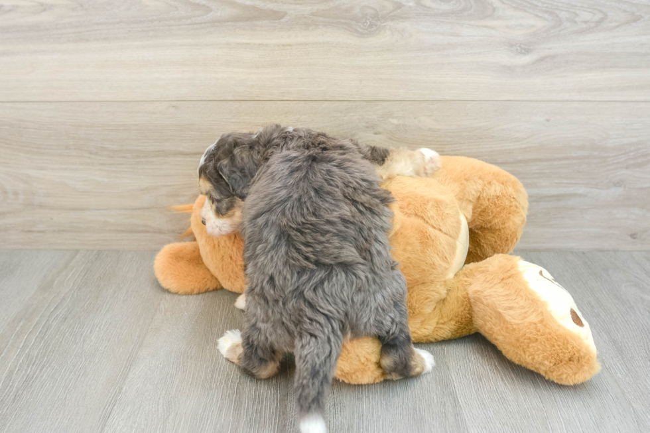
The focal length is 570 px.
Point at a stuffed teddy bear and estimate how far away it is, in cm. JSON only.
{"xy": [436, 272], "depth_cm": 64.0}
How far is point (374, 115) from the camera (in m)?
0.756
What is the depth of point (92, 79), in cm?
75.9
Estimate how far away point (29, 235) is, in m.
0.876
